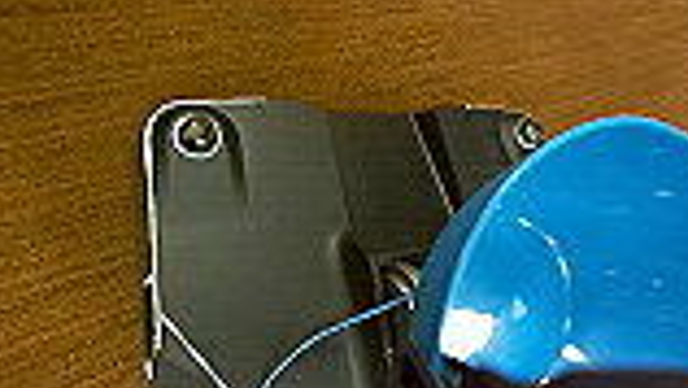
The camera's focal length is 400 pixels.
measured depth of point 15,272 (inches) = 24.7
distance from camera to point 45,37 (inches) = 27.7
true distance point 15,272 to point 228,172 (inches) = 16.8
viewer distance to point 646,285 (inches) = 6.9
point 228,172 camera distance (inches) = 18.9
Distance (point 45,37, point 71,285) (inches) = 17.2
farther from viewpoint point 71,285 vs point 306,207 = point 71,285
